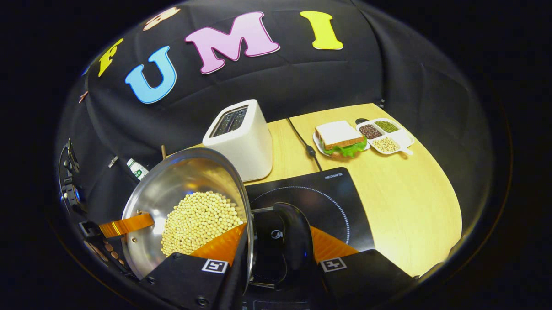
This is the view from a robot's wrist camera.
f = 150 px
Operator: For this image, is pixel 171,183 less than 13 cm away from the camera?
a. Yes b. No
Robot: b
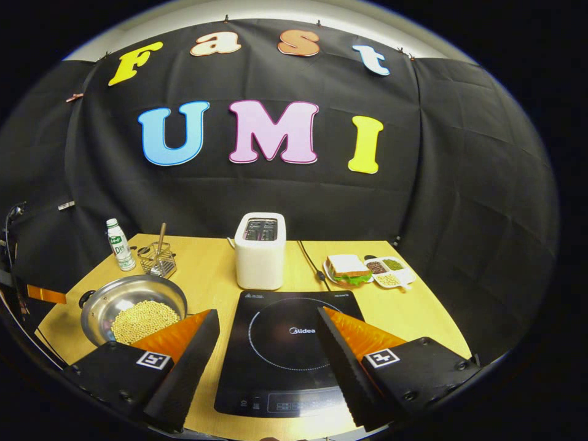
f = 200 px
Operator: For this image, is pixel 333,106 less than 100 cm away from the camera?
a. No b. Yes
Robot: b
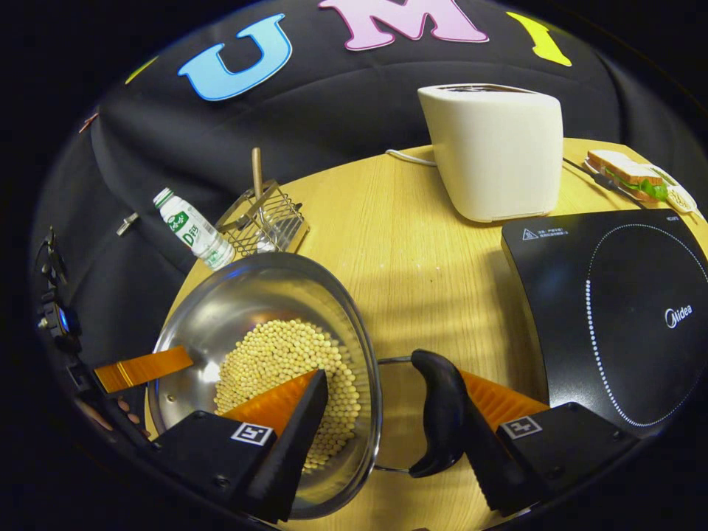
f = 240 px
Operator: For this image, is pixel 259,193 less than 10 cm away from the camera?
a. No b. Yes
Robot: a
